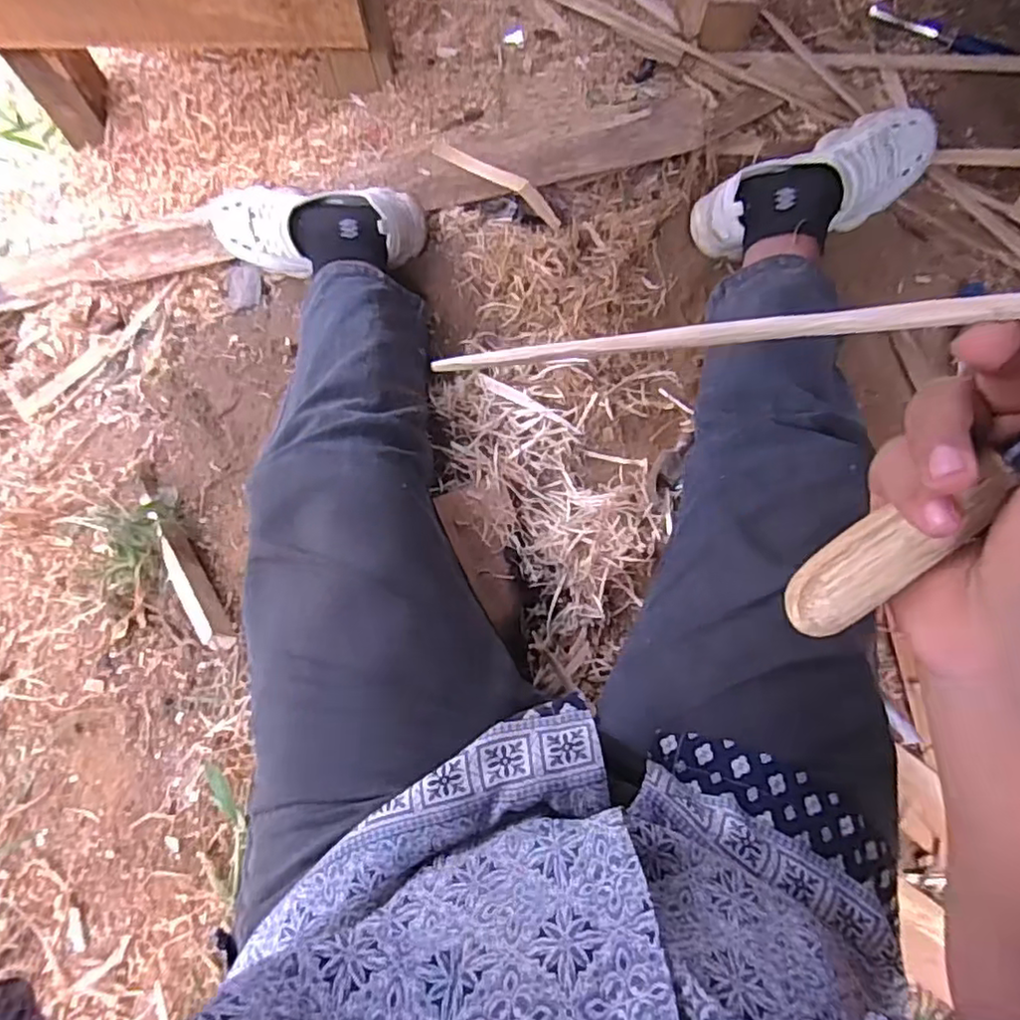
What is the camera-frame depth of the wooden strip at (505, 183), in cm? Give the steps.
Edges: (434, 144), (561, 223)
Real span across the line of sight ≈ 20.1 cm
Apparent span = √((561 - 434)² + (223 - 144)²) = 150 px
Focal length ≈ 650 px
Depth = focal length × real span / apparent span = 650 × 20.1 / 150 = 87.1 cm
